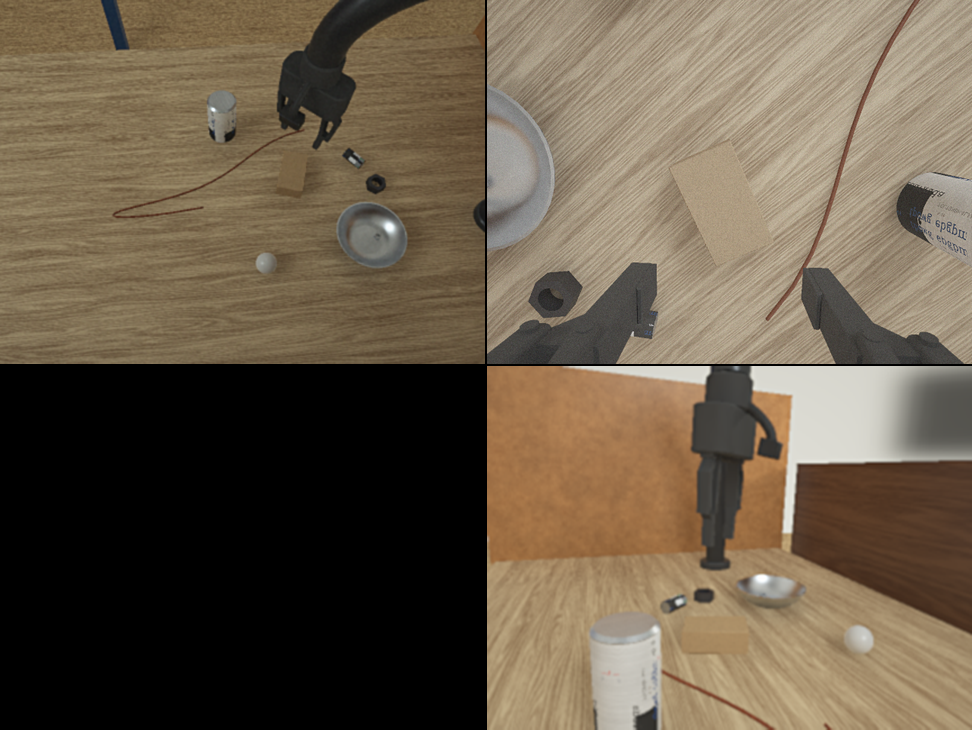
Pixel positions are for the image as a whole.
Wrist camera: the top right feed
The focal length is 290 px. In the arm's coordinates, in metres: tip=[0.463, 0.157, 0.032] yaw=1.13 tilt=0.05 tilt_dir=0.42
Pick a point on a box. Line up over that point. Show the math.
Box: pixel (721, 203)
Spot straight below the gripper: (725, 203)
Offset right in the image ≈ -0.004 m
Offset up in the image ≈ 0.001 m
Image right, in the arm's axes = (cos(yaw), sin(yaw)) = (cos(1.13), sin(1.13)) = (0.427, 0.904)
Image up, in the arm's axes = (-sin(yaw), cos(yaw)) = (-0.904, 0.427)
Move = offset right × image right + offset up × image up = -0.004 × (0.427, 0.904) + 0.001 × (-0.904, 0.427) = (-0.003, -0.003) m
Target = tip + move = (0.463, 0.157) + (-0.003, -0.003) = (0.460, 0.154) m
Length of the move = √((-0.003)² + (-0.003)²) = 0.004 m
Lined up before the move (within 0.02 m)? 0.004 < 0.02, so yes
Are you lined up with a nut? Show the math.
Nut: pixel (549, 300)
Spot straight below the gripper: (725, 203)
Offset right in the image ≈ -0.179 m
Offset up in the image ≈ -0.113 m
Image right, in the arm's axes = (cos(yaw), sin(yaw)) = (cos(1.13), sin(1.13)) = (0.427, 0.904)
Image up, in the arm's axes = (-sin(yaw), cos(yaw)) = (-0.904, 0.427)
Move = offset right × image right + offset up × image up = -0.179 × (0.427, 0.904) + (-0.113) × (-0.904, 0.427) = (0.026, -0.210) m
Target = tip + move = (0.463, 0.157) + (0.026, -0.210) = (0.489, -0.053) m
Length of the move = √(0.026² + (-0.210)²) = 0.212 m
Lined up (within 0.02 m)? 0.212 ≥ 0.02, so no
